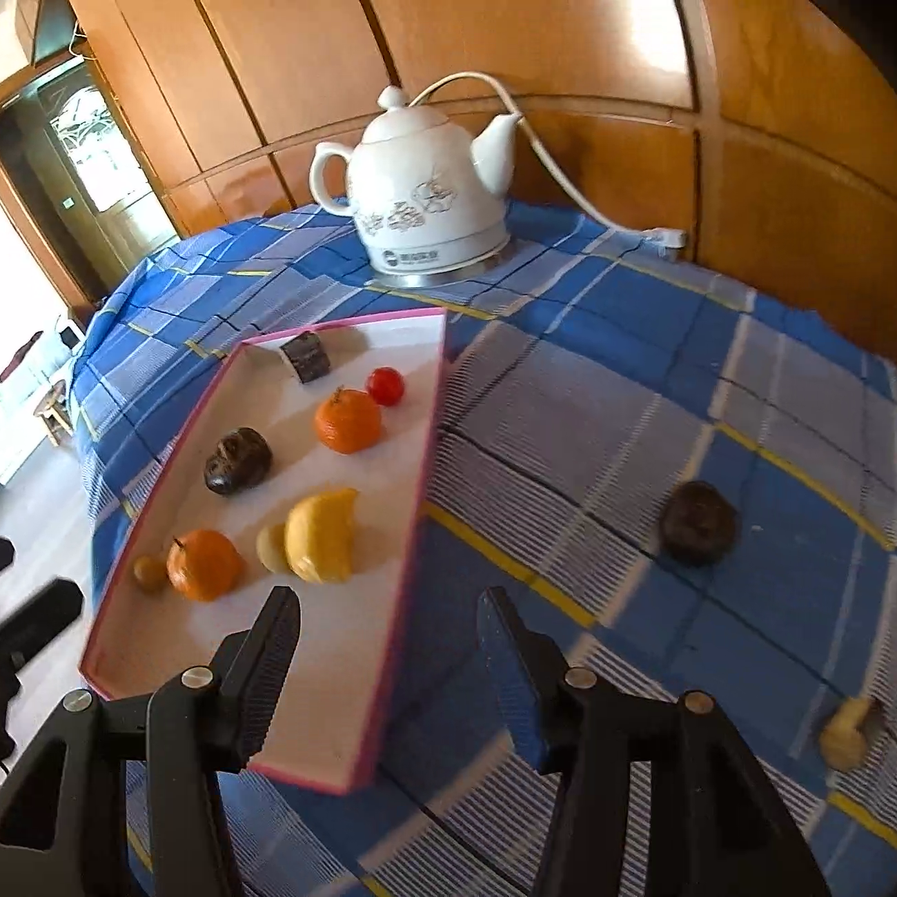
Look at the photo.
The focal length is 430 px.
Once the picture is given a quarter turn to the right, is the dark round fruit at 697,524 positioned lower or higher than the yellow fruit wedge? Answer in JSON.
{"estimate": "lower"}

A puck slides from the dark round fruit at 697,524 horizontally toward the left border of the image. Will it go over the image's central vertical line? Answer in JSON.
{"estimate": "yes"}

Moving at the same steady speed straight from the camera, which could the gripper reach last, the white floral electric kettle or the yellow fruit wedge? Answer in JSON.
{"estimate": "the white floral electric kettle"}

